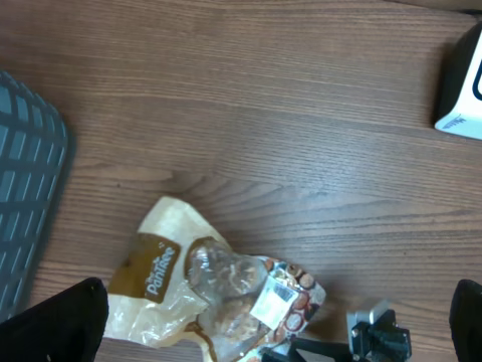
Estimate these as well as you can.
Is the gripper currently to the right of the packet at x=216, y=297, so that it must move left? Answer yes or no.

Yes

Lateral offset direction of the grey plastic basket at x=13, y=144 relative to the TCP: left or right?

Left

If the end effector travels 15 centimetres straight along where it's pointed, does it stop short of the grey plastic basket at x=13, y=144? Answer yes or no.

Yes

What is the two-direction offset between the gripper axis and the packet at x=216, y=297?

Left 7 centimetres, then down 20 centimetres

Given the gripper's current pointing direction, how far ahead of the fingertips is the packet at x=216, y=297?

20 centimetres

